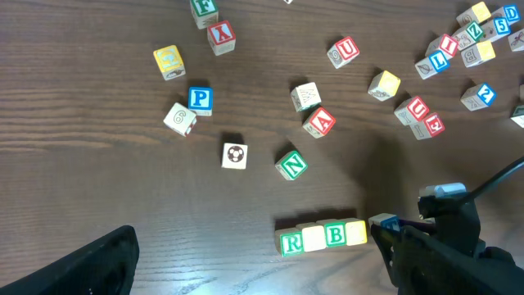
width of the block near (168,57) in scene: 3 cm
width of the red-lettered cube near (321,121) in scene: 3 cm
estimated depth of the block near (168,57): 34 cm
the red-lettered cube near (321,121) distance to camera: 37 cm
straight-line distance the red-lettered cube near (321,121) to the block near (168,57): 22 cm
